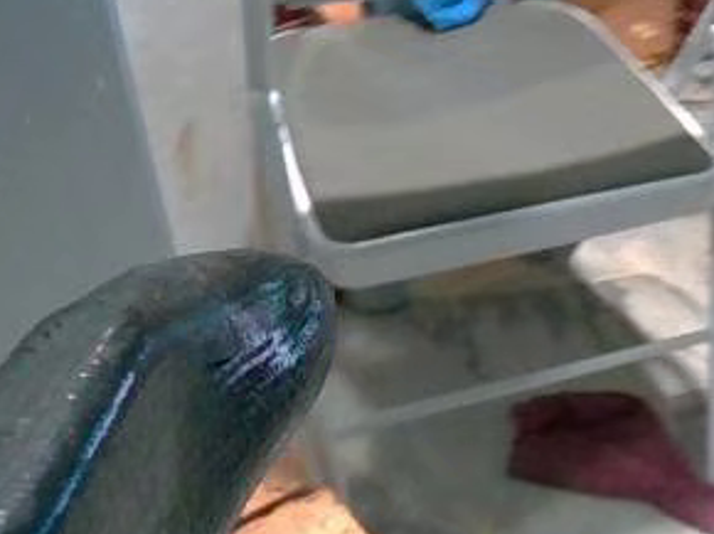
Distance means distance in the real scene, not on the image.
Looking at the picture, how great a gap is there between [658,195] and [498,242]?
156mm

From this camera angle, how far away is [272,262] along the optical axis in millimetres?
99

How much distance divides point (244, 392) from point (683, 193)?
2.766 ft

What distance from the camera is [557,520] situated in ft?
3.444

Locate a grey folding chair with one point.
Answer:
[503, 47]

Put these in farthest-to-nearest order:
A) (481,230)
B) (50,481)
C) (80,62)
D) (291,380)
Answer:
(481,230)
(80,62)
(291,380)
(50,481)

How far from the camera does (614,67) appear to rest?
0.995m

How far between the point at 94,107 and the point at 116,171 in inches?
1.75

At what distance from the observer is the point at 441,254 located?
83.5cm

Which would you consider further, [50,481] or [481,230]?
[481,230]

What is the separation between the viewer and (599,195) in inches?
33.25

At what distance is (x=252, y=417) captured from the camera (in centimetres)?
8.8

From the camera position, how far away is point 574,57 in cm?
101.4

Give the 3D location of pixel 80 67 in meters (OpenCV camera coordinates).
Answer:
(-0.153, -0.112, 0.580)

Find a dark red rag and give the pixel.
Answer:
(614, 449)

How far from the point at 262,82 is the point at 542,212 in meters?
0.255

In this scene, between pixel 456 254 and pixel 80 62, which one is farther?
pixel 456 254

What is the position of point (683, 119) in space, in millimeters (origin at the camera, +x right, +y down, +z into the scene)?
(313, -142, 920)

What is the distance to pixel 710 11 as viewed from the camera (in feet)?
2.836
